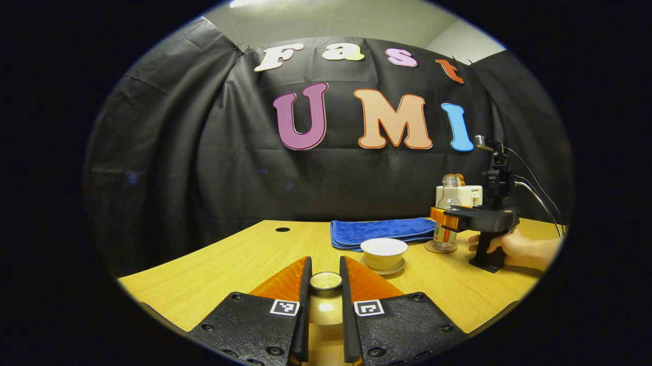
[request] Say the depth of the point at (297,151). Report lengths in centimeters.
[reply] 67.4
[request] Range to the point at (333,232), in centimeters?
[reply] 47.0
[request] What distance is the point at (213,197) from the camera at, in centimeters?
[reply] 58.2
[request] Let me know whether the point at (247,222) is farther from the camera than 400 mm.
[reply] yes
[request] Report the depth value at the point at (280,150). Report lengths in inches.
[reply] 26.8
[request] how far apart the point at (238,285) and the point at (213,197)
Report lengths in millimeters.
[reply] 526
